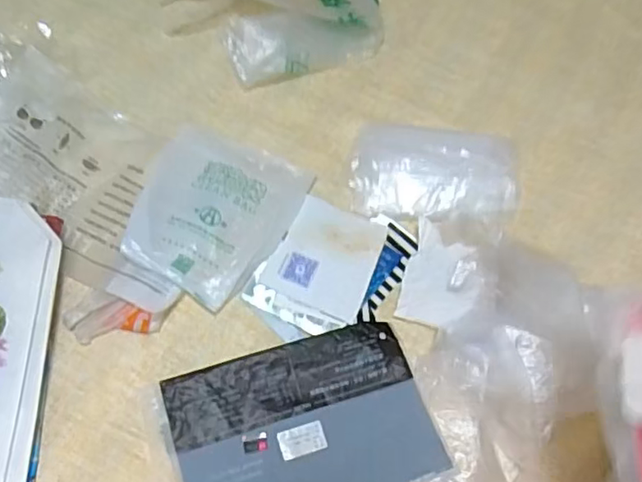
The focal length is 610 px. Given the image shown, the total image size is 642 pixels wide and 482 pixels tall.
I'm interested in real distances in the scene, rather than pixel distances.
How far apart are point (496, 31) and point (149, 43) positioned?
18.83 inches

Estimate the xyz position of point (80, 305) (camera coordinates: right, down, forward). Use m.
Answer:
(-0.270, 0.072, 0.663)

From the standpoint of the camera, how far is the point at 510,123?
818mm

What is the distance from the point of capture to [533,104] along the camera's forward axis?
0.831 metres

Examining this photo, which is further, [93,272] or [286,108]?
[286,108]

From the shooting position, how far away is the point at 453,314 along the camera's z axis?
697 millimetres

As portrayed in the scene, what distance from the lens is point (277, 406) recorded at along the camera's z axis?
2.158ft

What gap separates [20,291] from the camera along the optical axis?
0.639m

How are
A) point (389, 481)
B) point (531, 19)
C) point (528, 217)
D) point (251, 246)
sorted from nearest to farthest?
point (389, 481)
point (251, 246)
point (528, 217)
point (531, 19)

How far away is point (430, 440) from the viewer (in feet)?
2.150

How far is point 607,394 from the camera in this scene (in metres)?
0.497

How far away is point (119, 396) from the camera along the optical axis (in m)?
0.640

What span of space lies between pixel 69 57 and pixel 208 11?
7.84 inches

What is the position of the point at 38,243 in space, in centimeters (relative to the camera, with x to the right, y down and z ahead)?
(-31.4, 0.3, 65.7)

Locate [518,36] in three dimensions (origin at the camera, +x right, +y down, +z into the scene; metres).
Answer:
(0.271, -0.282, 0.871)

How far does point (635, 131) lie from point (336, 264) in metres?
0.438

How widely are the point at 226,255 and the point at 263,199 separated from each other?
0.082 meters

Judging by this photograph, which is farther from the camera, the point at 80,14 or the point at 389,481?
the point at 80,14

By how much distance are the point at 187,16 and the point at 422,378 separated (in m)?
0.571

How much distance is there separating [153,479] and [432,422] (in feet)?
0.997

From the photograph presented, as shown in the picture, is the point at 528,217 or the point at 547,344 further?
the point at 528,217

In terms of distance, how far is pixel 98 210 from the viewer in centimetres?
71.2

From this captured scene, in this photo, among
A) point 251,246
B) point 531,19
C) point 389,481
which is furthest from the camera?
point 531,19
